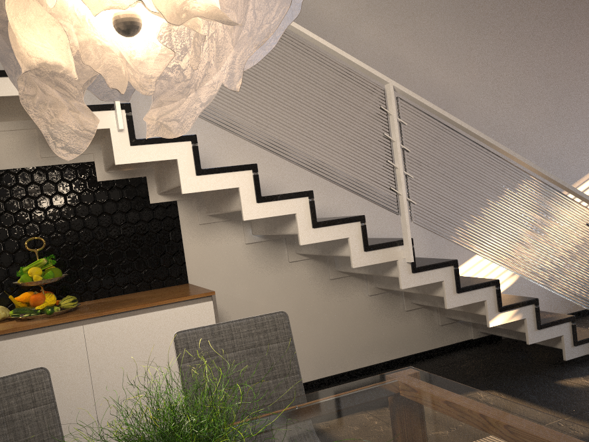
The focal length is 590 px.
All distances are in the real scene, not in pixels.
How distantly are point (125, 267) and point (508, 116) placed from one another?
325 cm

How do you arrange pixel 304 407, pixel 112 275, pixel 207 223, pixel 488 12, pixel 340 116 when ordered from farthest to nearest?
1. pixel 488 12
2. pixel 207 223
3. pixel 112 275
4. pixel 340 116
5. pixel 304 407

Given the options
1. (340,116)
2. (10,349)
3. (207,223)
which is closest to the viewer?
(10,349)

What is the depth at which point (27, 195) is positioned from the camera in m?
3.36

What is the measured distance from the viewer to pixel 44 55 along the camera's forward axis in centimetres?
107

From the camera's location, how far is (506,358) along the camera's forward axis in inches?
167

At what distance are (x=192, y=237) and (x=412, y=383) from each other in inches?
88.9

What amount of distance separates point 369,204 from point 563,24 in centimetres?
245

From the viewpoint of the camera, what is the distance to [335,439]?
4.71ft

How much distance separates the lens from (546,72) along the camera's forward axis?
5025mm

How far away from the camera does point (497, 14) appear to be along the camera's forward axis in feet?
15.8

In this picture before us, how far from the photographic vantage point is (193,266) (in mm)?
3761

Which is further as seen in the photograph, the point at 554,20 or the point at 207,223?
the point at 554,20

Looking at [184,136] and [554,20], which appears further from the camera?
[554,20]

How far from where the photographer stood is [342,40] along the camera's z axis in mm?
4246

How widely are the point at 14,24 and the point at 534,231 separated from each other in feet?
10.9

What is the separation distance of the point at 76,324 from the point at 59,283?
0.60 metres

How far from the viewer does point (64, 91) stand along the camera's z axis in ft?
4.18

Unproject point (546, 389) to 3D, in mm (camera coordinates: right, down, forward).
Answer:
(1512, 1011, 3539)

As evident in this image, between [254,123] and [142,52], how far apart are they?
5.61ft

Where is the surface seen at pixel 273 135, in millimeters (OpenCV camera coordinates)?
(-107, -430, 2985)

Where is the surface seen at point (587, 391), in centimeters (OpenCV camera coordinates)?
(170, 99, 343)
